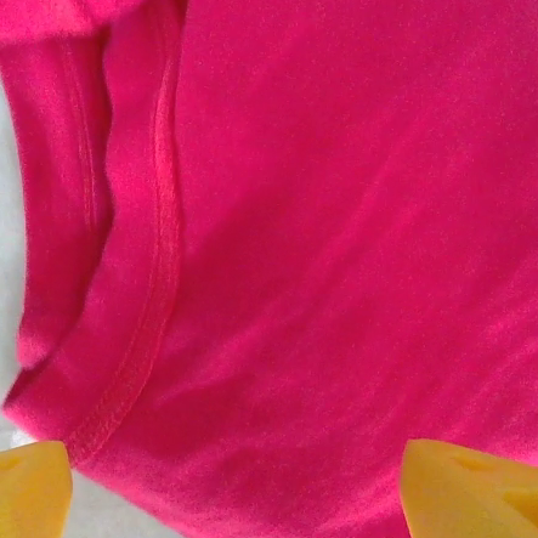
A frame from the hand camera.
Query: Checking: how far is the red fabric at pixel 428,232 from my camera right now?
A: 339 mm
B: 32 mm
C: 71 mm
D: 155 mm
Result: D: 155 mm
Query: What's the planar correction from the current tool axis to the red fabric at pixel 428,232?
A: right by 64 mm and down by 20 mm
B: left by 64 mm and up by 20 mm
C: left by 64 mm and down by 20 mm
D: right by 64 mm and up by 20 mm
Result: D: right by 64 mm and up by 20 mm
